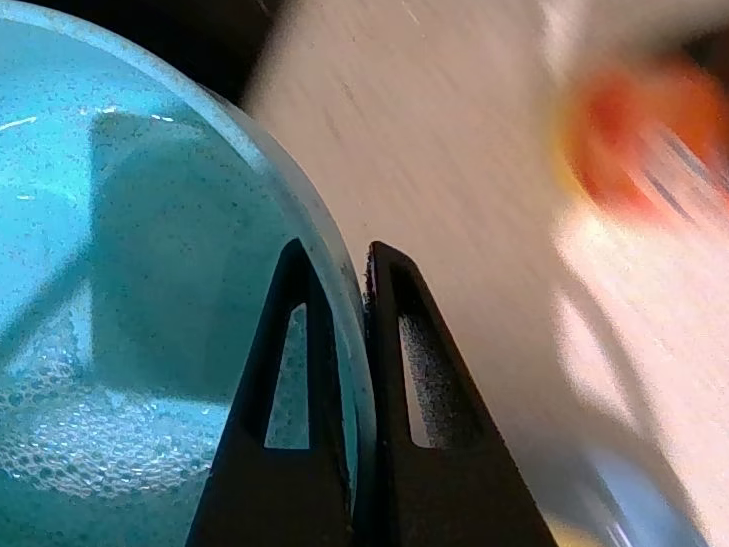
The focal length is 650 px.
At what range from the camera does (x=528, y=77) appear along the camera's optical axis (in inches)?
8.81

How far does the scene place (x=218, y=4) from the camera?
0.201 metres

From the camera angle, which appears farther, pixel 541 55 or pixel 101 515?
pixel 541 55

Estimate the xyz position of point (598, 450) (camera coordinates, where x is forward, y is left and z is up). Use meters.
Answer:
(0.241, -0.081, -0.063)

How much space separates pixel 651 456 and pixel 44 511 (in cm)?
20.4

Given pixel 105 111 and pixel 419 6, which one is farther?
pixel 419 6

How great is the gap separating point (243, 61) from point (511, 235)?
0.347ft

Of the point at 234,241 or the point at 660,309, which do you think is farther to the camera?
the point at 660,309

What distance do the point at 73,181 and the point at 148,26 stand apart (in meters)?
0.075

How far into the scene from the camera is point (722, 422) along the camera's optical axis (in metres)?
0.255

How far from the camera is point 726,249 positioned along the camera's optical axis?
0.816 feet

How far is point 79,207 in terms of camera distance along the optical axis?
0.508 feet

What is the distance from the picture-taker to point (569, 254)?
234 millimetres

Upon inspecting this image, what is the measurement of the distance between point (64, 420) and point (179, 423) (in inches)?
1.22

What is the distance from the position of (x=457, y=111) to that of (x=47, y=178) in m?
0.131

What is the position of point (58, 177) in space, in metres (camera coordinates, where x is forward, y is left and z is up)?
(0.153, 0.076, 0.024)

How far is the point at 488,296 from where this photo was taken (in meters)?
0.229

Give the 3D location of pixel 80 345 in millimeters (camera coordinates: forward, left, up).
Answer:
(159, 73, -19)

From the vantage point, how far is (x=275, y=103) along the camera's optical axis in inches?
8.13

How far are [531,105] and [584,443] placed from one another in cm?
11.9

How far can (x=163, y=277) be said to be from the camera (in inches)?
6.17
